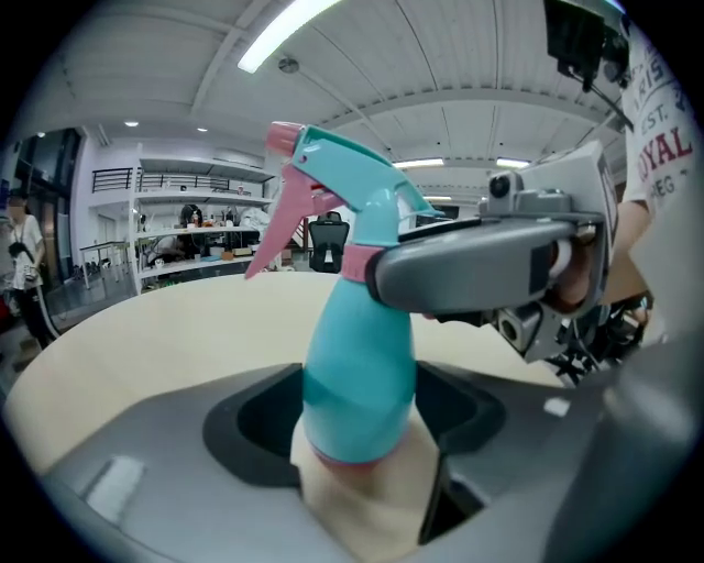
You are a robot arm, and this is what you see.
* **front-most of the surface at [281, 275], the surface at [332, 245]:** The surface at [281, 275]
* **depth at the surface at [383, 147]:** 2.79 m
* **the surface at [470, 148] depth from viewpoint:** 2.23 m
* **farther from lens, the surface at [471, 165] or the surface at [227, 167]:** The surface at [471, 165]
